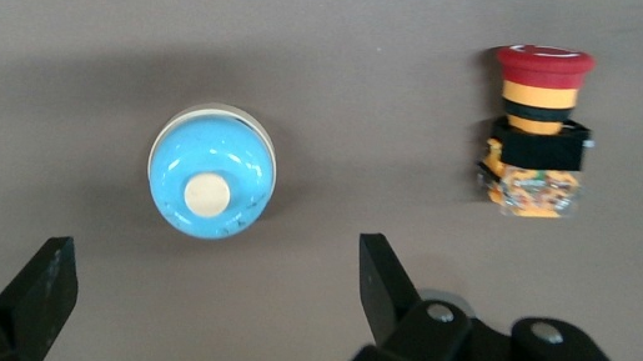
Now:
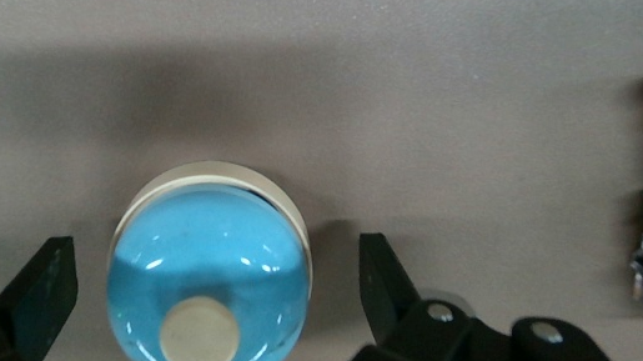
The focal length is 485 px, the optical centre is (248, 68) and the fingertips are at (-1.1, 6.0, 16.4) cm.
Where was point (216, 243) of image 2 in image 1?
[216, 146]
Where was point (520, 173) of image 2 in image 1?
[407, 110]
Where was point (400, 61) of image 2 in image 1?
[331, 40]
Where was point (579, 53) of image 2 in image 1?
[443, 34]
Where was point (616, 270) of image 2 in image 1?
[466, 171]
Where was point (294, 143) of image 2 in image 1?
[264, 92]
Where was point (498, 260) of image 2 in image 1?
[394, 166]
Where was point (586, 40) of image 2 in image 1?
[446, 27]
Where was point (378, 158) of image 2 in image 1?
[318, 101]
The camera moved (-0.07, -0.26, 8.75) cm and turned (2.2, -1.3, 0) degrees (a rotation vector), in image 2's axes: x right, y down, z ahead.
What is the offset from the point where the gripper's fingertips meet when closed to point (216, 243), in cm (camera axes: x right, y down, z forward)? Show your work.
Match in image 1: (216, 146)
Lens distortion: small
With the camera's turn undone = (216, 146) rotated by (-2.2, 1.3, 0) degrees = (227, 165)
Parallax in y = 165 − 243 = -78 px
Pixels from centre = 165 − 68 = 97 px
Depth = (focal length × move down − pixels from centre × move ahead) ÷ parallax = (485 × (-0.26) − 97 × 8.75) ÷ (-78) = (-126.1 − 848.75) ÷ (-78) = -974.85 ÷ (-78) = 12.5 cm
Right of the camera = (x − centre x) × depth ÷ focal length = (216 − 248) × 12.5 ÷ 485 = -0.8 cm
Down from the camera = (y − centre y) × depth ÷ focal length = (243 − 68) × 12.5 ÷ 485 = 4.5 cm
Offset = (right, down, depth) − fingertips = (-0.8, 4.5, 12.5) − (-1.1, 6.0, 16.4) = (0.3, -1.5, -3.9) cm
Between the fingers? no
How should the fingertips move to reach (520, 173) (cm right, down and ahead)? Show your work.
Match in image 1: (407, 110)
Lens distortion: small
With the camera's turn undone = (407, 110) rotated by (-2.2, 1.3, 0) degrees = (420, 129)
Parallax in x = 420 − 520 = -100 px
Pixels from centre = 420 − 248 = 172 px
Depth = (focal length × move right − pixels from centre × move ahead) ÷ parallax = (485 × (-0.07) − 172 × 8.75) ÷ (-100) = (-33.95 − 1505) ÷ (-100) = -1538.95 ÷ (-100) = 15.4 cm
Right of the camera = (x − centre x) × depth ÷ focal length = (520 − 248) × 15.4 ÷ 485 = 8.6 cm
Down from the camera = (y − centre y) × depth ÷ focal length = (173 − 68) × 15.4 ÷ 485 = 3.3 cm
Offset = (right, down, depth) − fingertips = (8.6, 3.3, 15.4) − (-1.1, 6.0, 16.4) = (9.7, -2.7, -1.0) cm
Between the fingers? no
